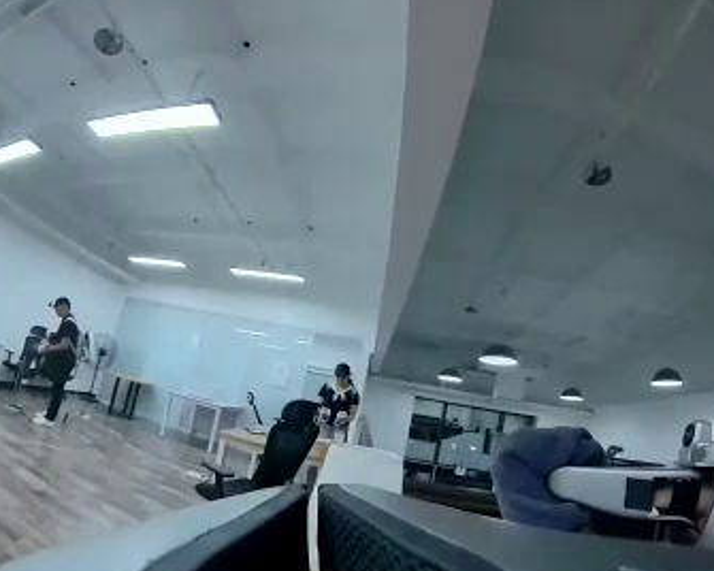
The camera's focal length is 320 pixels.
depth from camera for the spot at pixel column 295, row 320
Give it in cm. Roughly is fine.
515

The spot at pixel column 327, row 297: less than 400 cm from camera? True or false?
False.

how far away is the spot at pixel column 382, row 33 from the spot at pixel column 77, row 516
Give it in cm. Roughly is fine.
392

